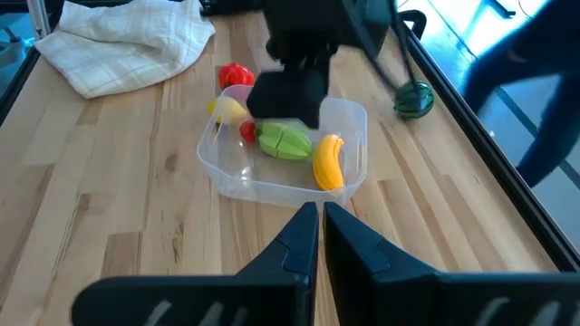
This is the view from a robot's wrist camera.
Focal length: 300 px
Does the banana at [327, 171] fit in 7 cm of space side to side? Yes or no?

Yes.

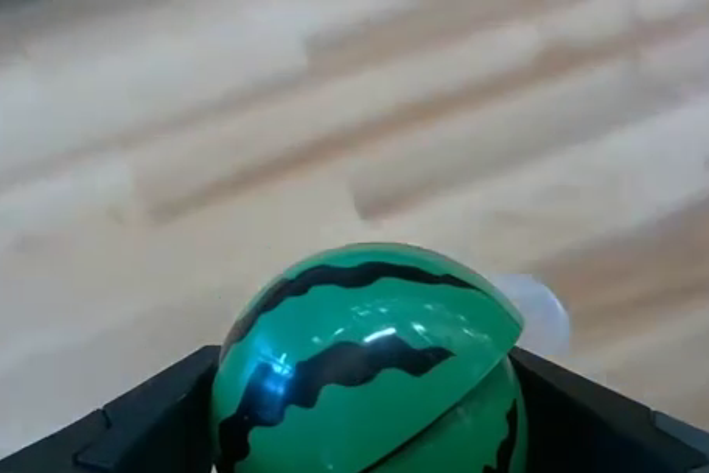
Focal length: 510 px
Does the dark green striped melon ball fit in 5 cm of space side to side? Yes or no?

Yes.

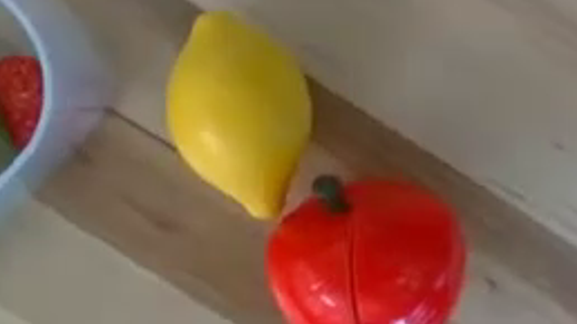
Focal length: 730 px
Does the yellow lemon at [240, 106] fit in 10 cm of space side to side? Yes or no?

Yes.

